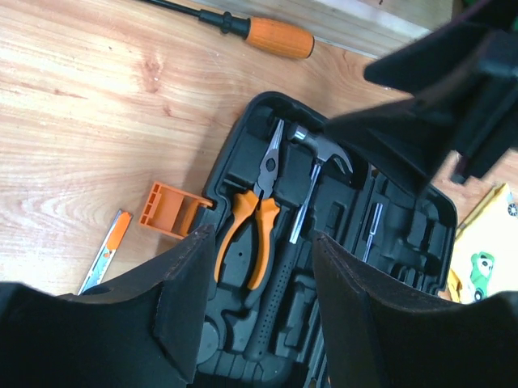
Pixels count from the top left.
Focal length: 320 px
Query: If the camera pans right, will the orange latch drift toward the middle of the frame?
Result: No
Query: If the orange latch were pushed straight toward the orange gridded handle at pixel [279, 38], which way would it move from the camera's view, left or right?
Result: Right
